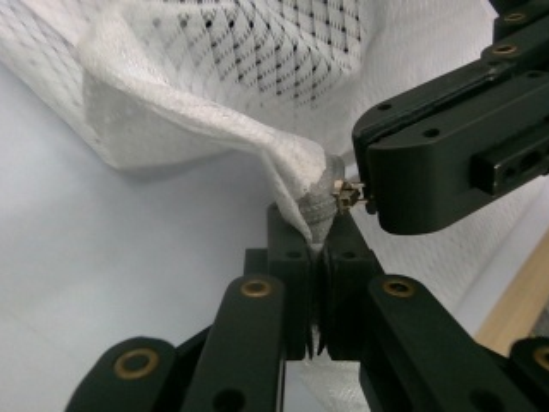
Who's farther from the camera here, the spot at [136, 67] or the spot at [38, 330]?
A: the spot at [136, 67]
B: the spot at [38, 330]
B
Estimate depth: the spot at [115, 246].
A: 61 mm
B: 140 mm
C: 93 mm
B
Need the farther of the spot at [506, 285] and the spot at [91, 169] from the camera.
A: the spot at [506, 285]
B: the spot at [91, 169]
A
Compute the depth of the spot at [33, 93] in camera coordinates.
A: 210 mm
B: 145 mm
B
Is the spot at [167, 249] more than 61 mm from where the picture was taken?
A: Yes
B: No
A
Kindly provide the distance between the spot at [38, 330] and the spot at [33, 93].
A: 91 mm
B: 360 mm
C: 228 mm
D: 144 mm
A
